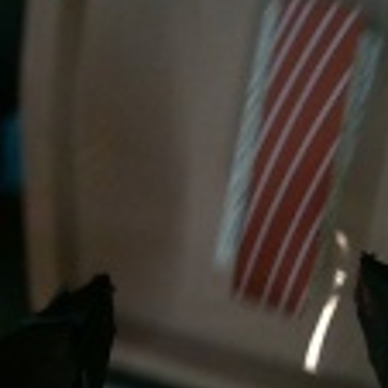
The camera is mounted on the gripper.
Q: Find the distance between the pale pink plate located at (145, 1) and the point at (101, 138).
[A] 6.9 centimeters
[B] 2.9 centimeters
[C] 1.9 centimeters
[D] 4.5 centimeters
A: D
Q: I need to know: is the point at (42, 382) nearer the camera than the point at (84, 173) is?
[A] No
[B] Yes
A: B
Q: what depth is the pale pink plate located at (145, 1) at
[A] 20.6 centimeters
[B] 12.9 centimeters
A: A
Q: Distance of the point at (252, 53) from camera < 10 centimeters?
[A] No
[B] Yes
A: A
Q: distance camera the point at (101, 138)
[A] 4.2 centimeters
[B] 7.3 centimeters
[C] 12.7 centimeters
[D] 22.0 centimeters
A: D
Q: Checking: how far is the point at (142, 29) from the point at (84, 173)?
[A] 5.0 centimeters
[B] 2.9 centimeters
[C] 1.6 centimeters
A: A
